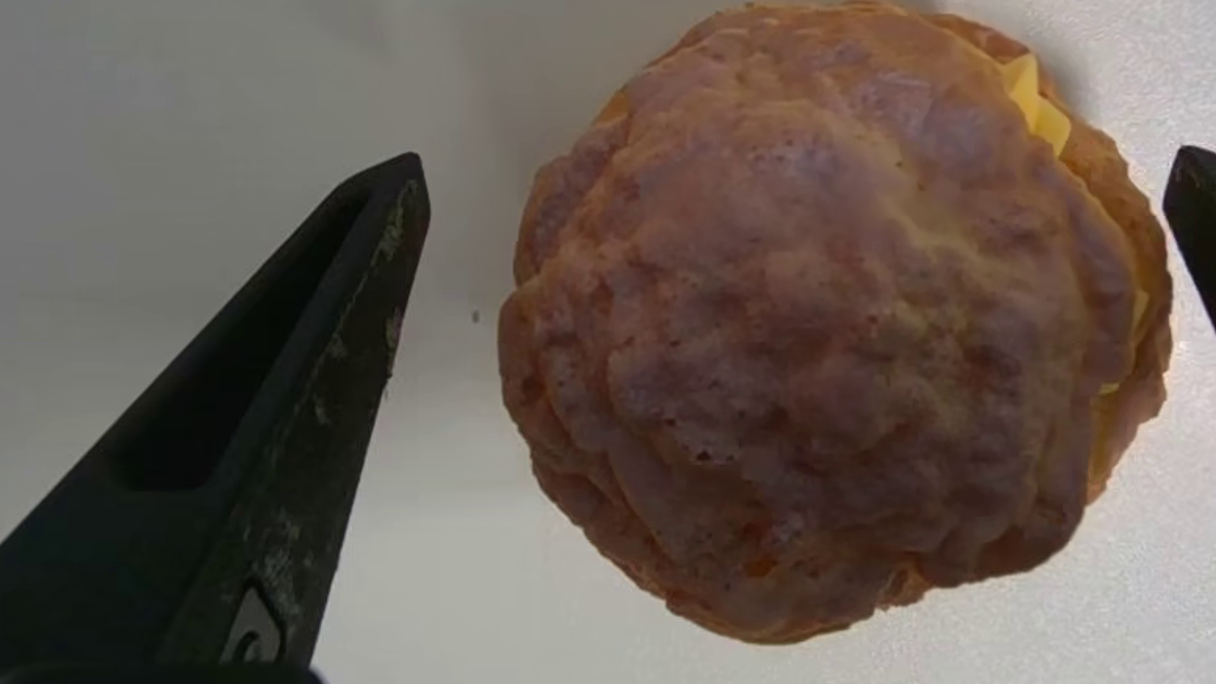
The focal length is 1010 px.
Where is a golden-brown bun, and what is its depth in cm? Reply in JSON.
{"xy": [819, 338], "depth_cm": 8.8}
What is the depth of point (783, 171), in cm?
9.1
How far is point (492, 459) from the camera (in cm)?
15.4
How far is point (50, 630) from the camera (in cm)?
6.3
